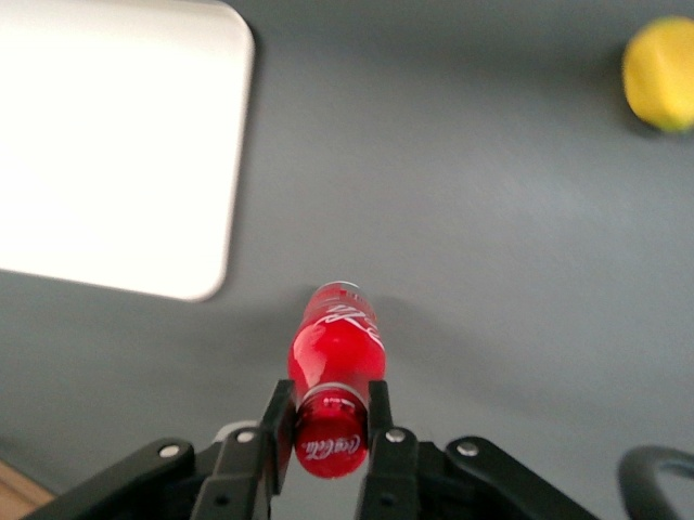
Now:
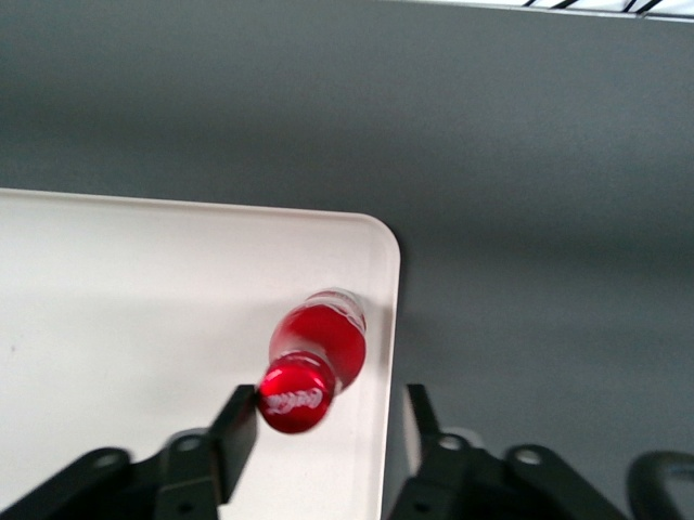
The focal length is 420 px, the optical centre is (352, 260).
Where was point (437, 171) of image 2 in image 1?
out of view
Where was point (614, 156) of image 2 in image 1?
out of view
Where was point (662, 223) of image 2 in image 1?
[494, 33]
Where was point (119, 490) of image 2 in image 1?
on the gripper
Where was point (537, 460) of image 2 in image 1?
on the gripper
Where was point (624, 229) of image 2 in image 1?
[459, 36]
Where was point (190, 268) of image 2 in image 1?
[79, 51]
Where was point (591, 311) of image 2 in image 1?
[422, 109]
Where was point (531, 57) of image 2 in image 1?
out of view
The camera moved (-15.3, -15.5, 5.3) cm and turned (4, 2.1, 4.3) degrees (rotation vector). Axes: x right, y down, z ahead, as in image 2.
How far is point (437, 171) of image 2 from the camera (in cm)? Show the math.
Match in image 1: out of view, so can't triangulate
Depth: about 33.7 cm
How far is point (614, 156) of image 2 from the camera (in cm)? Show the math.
Match in image 1: out of view, so can't triangulate
Depth: about 33.6 cm
